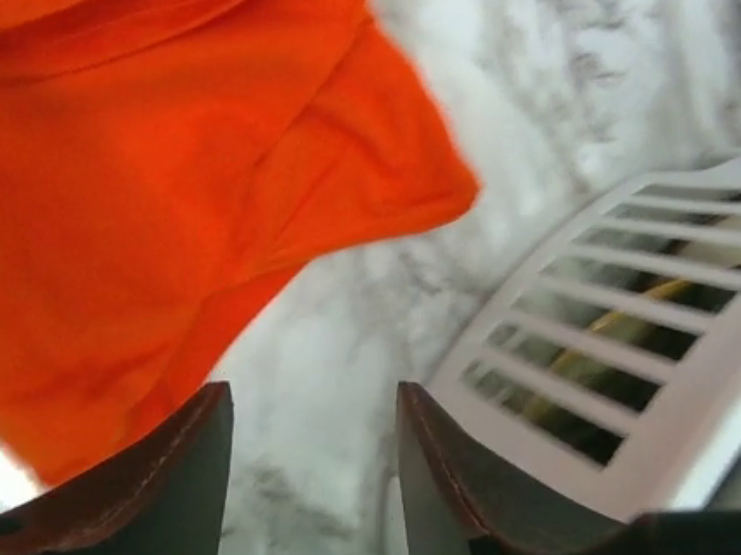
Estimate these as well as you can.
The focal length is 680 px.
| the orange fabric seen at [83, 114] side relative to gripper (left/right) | left |
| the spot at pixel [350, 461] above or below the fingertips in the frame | below |
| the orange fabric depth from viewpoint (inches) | 9 |
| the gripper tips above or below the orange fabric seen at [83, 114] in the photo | below |
